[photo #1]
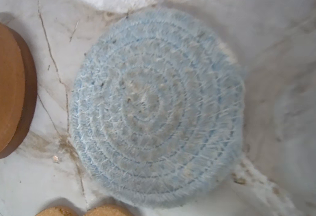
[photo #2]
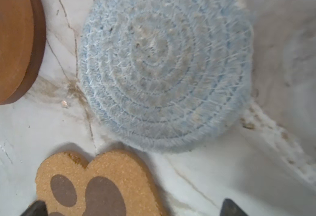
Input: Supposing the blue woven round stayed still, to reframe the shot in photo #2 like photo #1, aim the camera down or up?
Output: Up.
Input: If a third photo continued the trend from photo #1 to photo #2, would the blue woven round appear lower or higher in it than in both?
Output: Higher.
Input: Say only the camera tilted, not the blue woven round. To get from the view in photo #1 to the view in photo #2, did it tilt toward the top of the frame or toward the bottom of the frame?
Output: Toward the bottom of the frame.
